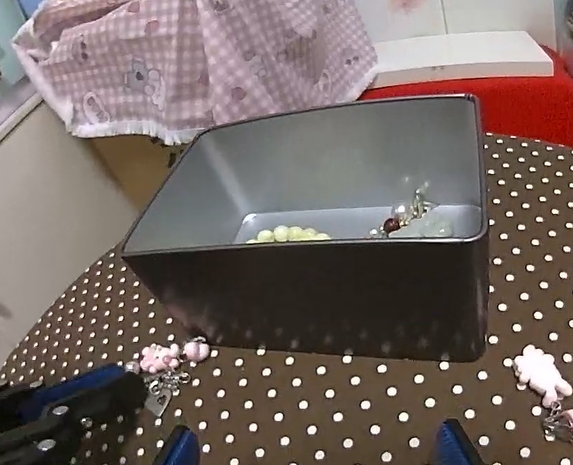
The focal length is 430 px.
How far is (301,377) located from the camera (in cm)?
18.0

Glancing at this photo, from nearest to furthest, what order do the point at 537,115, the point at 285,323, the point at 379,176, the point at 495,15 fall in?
the point at 285,323
the point at 379,176
the point at 537,115
the point at 495,15

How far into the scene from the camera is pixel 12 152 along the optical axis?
78.0cm

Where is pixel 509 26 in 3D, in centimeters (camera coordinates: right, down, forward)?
(71.6, -74.4, 120.3)

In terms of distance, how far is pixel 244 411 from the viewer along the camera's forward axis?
6.95 inches

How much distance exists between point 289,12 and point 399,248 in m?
0.955

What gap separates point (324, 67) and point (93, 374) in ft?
3.421

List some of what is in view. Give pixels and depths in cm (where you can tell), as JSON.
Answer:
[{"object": "pale green bead bracelet", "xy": [289, 234]}, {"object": "pale pink charm", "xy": [544, 378], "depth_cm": 13.3}]

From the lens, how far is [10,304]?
73.5cm

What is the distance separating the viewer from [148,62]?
0.763m

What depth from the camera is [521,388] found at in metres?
0.141

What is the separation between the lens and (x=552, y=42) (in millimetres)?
1186

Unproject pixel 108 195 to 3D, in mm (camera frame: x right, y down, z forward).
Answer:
(-451, -110, 1041)

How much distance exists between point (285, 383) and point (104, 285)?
17.1cm

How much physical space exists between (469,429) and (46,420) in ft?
0.552

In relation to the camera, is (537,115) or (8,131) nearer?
(8,131)

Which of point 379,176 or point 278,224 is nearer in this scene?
point 379,176

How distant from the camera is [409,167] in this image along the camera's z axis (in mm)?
215
